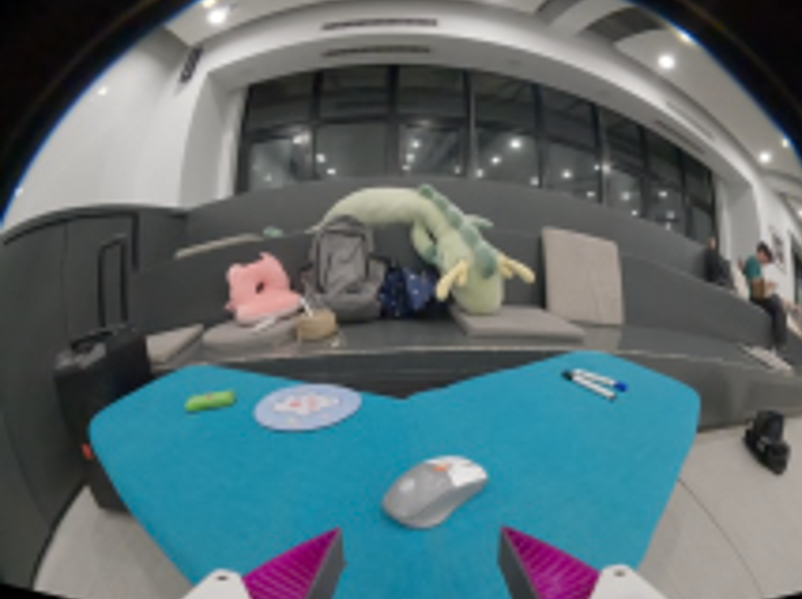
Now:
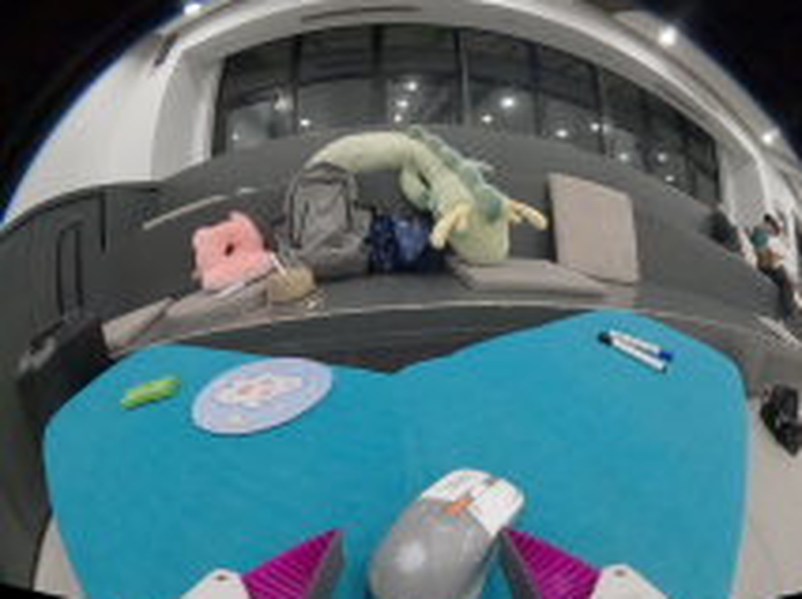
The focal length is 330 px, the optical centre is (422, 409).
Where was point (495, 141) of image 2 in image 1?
[496, 194]
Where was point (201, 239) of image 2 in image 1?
[235, 275]
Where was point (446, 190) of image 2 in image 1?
[449, 247]
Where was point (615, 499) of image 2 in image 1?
[547, 474]
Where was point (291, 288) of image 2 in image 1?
[318, 328]
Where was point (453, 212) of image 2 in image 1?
[455, 269]
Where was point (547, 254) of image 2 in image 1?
[539, 301]
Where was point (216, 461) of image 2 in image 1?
[282, 446]
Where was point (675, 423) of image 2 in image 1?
[611, 434]
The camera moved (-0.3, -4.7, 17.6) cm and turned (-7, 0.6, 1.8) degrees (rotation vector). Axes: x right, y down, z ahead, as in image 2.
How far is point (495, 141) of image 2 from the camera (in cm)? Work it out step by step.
Match in image 1: (496, 194)
Lens distortion: too large to triangulate
Depth ≈ 135.1 cm
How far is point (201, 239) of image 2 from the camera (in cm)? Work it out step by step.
Match in image 1: (235, 275)
Lens distortion: too large to triangulate
Depth ≈ 86.1 cm
